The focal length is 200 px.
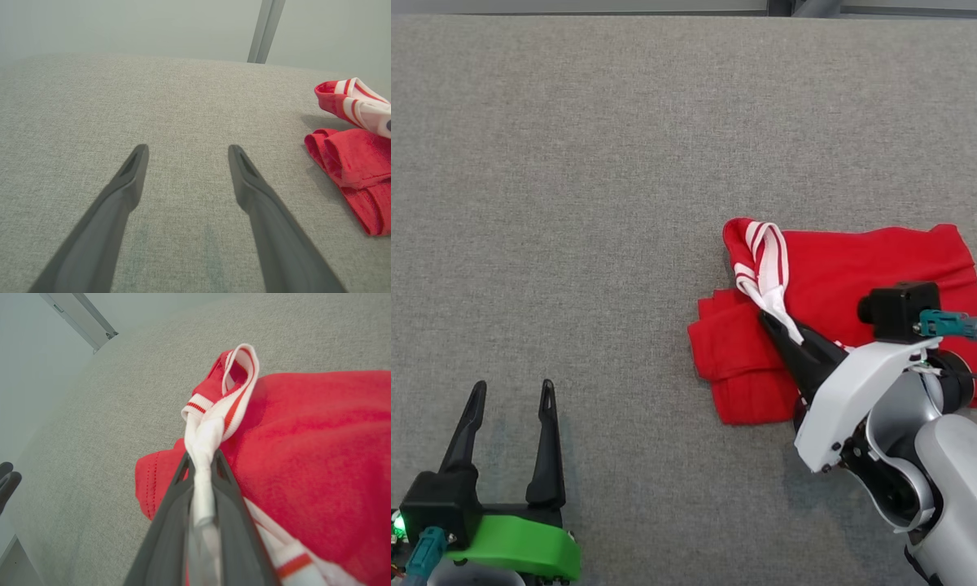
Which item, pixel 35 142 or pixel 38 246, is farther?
pixel 35 142

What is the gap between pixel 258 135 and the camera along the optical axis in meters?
0.222

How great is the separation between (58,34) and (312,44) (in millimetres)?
880

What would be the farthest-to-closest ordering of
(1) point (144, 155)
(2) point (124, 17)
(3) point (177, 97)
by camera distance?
(2) point (124, 17), (3) point (177, 97), (1) point (144, 155)

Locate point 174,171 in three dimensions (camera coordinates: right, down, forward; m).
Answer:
(-0.020, 0.022, 0.180)

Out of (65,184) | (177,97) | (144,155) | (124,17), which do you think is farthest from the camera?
(124,17)

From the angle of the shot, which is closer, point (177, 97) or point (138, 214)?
point (138, 214)

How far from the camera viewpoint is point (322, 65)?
0.743 meters

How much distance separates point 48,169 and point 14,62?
33.4 cm

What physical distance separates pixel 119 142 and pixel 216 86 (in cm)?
17.0

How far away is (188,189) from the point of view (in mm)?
170

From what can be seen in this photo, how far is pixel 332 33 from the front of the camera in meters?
0.666

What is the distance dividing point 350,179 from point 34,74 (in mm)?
430

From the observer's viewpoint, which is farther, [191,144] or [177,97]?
[177,97]

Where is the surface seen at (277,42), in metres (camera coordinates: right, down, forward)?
(0.283, -0.365, 0.685)

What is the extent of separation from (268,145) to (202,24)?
0.578 meters

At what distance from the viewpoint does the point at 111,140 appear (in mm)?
199

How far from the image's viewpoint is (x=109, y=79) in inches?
11.24

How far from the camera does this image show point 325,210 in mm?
170

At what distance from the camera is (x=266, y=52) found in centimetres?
70.7

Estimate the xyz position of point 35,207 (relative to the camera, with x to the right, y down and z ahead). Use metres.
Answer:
(-0.127, 0.049, 0.147)

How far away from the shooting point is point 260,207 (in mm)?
73

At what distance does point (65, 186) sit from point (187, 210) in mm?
106
